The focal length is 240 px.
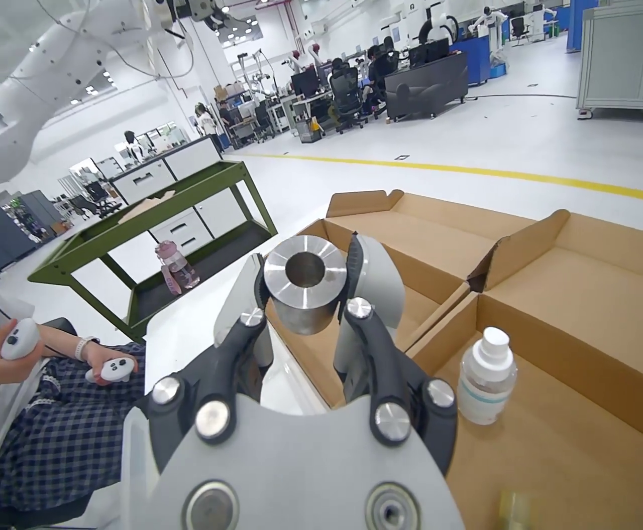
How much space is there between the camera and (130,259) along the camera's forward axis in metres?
2.735

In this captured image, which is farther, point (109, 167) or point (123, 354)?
point (109, 167)

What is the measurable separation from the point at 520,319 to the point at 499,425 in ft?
0.348

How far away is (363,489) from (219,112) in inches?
273.80

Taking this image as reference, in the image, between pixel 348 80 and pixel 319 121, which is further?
pixel 319 121

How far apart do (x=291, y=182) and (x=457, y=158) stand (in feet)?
6.107

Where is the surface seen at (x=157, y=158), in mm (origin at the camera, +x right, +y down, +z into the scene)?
(-965, -602, 1471)

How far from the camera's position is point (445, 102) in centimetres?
329.6

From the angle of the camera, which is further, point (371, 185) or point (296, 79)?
point (296, 79)

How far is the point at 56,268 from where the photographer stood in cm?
63.9

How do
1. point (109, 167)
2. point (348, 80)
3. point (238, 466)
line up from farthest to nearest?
point (109, 167) → point (348, 80) → point (238, 466)

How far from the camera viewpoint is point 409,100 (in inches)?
132.94

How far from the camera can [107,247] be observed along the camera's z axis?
0.701 meters

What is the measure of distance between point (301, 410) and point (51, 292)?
4.107 m

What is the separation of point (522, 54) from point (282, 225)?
279.14 inches

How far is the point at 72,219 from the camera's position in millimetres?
4490

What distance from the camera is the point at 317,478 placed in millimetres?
48

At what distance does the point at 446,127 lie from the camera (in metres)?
2.843

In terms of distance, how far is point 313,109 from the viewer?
15.564ft

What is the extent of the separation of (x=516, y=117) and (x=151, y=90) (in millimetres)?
6953

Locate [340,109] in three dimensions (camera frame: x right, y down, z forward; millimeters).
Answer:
(517, -2702, 4381)

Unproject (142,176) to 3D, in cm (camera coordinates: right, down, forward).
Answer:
(-104.8, -48.4, 145.4)

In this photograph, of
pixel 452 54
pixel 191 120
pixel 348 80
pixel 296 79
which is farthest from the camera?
pixel 191 120
